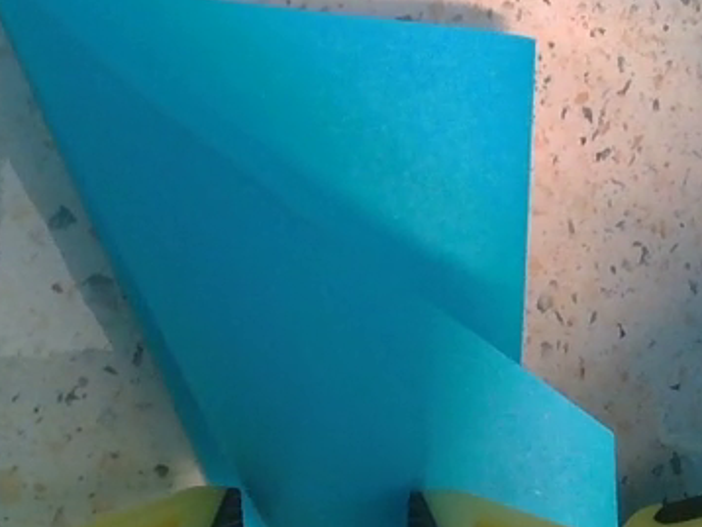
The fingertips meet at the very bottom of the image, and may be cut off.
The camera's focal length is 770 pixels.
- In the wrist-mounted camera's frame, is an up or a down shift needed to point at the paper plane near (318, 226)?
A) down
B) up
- B)
